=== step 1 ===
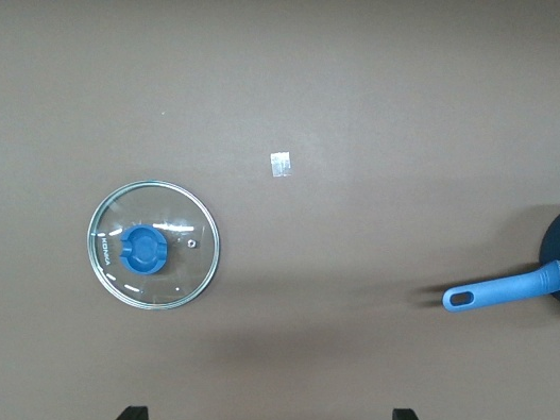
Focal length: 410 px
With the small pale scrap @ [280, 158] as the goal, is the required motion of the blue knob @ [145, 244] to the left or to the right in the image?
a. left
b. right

b

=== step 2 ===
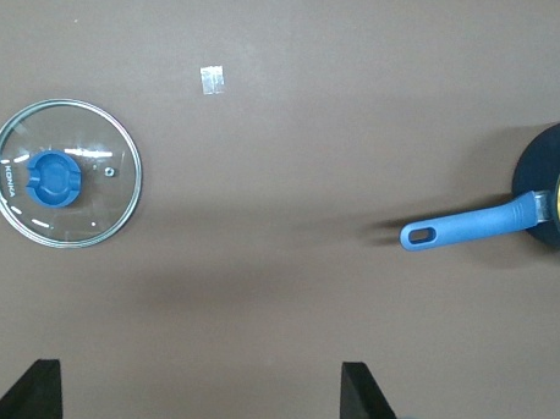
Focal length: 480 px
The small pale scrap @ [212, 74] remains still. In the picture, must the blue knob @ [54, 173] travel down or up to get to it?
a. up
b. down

a

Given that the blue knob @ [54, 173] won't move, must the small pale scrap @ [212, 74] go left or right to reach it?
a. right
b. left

b

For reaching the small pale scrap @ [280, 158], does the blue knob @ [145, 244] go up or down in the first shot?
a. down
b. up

b

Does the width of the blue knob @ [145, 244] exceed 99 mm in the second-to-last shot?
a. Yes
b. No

b

